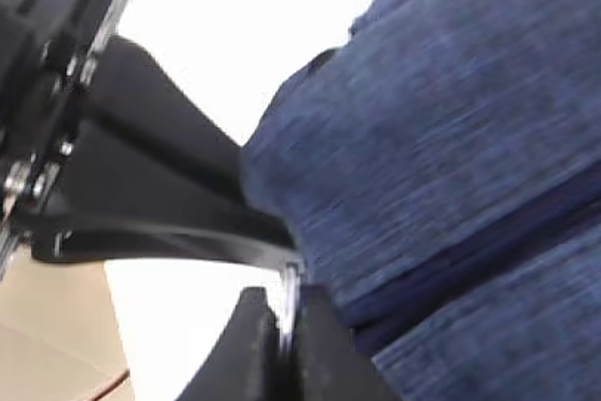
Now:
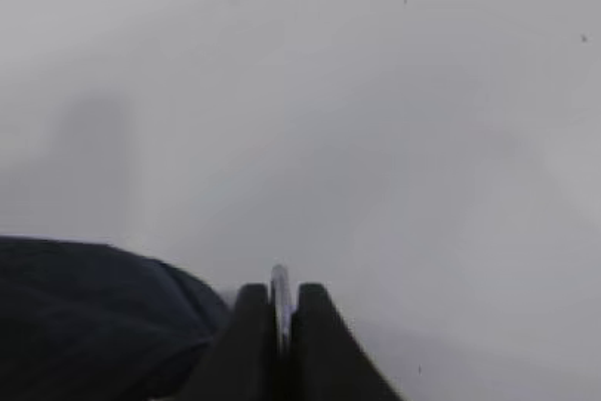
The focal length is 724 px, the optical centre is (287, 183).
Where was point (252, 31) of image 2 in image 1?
out of view
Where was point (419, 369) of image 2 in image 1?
out of view
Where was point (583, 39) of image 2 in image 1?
out of view
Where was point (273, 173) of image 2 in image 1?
out of view
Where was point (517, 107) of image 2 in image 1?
out of view
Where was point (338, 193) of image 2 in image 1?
out of view
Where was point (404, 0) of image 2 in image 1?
out of view
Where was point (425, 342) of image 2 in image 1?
out of view
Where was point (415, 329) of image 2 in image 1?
out of view
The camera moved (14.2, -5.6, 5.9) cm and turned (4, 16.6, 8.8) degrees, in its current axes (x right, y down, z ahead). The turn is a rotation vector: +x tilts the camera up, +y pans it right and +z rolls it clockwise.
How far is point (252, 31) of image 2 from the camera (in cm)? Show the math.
Match in image 1: out of view, so can't triangulate
Estimated depth ≈ 32.9 cm
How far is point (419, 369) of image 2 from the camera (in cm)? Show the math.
Match in image 1: out of view, so can't triangulate
Estimated depth ≈ 25.4 cm
